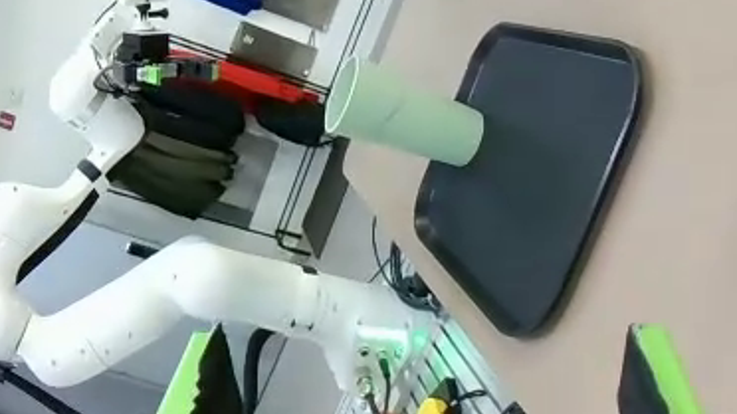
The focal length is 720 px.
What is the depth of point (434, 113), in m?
0.745
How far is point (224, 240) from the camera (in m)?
4.389
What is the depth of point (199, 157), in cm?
404.0
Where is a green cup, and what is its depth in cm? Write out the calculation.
Position in the image: (379, 107)
Endpoints: (331, 92), (481, 130)
Size in the image = √((481 - 331)² + (130 - 92)²) = 155 px
True size ≈ 16.8 cm
Distance from the camera = focal length · true size / size in the image = 720 · 16.8 / 155 = 78.0 cm
